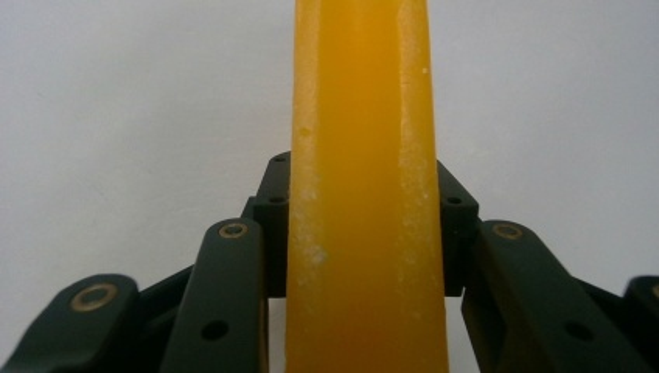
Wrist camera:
**30 cm: is the surface at (193, 176) farther than that from the camera?**
no

**Which is nearer in depth, the surface at (460, 61) or the orange soap bar seen at (366, 187)?**
orange soap bar seen at (366, 187)

**How much distance separates the camera from the surface at (580, 160)? Give it in centimetres. Leave out the unit.**
15.6

**So which is further, the surface at (324, 272) or the surface at (62, 168)?**
surface at (62, 168)

**Find the difference in distance from the camera, the surface at (122, 108) versus the surface at (417, 126). Give it in centimetres. Leave out the unit.**
6.6

**Find the distance between the surface at (580, 160) and the orange soap bar seen at (366, 187). Give it in centimetres. Leave out the unit.**
13.8

**How far off is the surface at (460, 61) from the surface at (324, 272)? Give it in centimetres. Leave out the unit.**
13.6

